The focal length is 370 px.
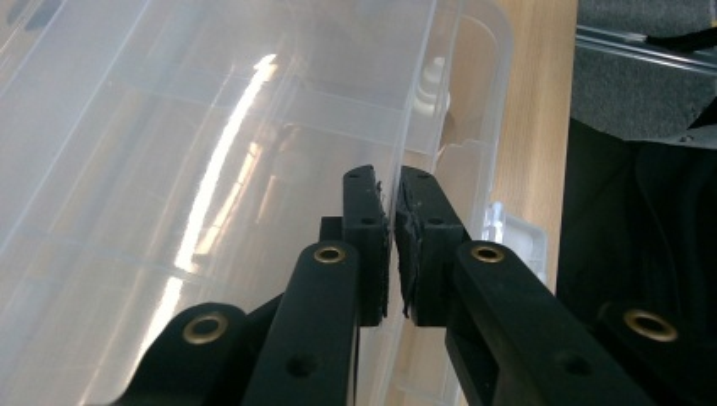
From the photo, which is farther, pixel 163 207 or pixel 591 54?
pixel 591 54

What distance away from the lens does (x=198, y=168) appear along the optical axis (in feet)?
0.677

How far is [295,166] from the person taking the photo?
20.8 cm

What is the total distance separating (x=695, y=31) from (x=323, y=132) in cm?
146.3

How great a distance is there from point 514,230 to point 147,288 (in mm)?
200

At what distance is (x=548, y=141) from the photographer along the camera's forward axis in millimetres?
301

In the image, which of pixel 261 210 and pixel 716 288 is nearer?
pixel 261 210

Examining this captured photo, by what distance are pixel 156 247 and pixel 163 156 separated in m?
0.051

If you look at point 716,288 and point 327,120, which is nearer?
point 327,120

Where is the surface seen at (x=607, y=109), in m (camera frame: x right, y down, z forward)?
(0.710, -0.263, 1.026)

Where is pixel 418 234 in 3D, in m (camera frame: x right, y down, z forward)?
(0.014, 0.007, 0.084)

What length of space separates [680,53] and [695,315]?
1.207 m

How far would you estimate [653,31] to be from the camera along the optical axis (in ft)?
3.667

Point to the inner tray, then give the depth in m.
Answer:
[210,170], 0.207 m

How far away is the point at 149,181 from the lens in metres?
0.200

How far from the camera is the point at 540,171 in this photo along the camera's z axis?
11.49 inches

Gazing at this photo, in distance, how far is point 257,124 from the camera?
0.212 metres

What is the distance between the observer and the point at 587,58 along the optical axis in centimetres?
109.0
